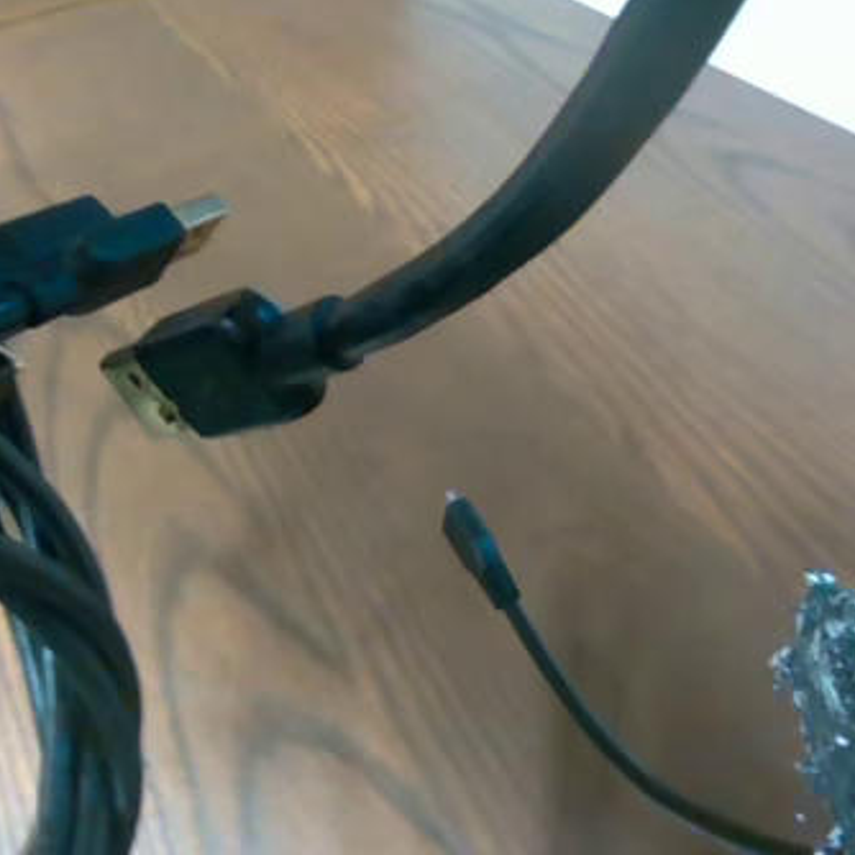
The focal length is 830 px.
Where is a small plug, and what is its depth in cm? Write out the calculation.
Position in the image: (469, 533)
Edge pixels: (448, 505), (514, 603)
Size in pixels = √((514 − 448)² + (603 − 505)²) = 118 px
True size ≈ 5.8 cm
Distance = focal length × true size ÷ size in pixels = 830 × 5.8 ÷ 118 = 40.8 cm
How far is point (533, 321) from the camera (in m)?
0.50
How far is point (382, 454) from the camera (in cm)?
44.1
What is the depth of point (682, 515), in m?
0.40
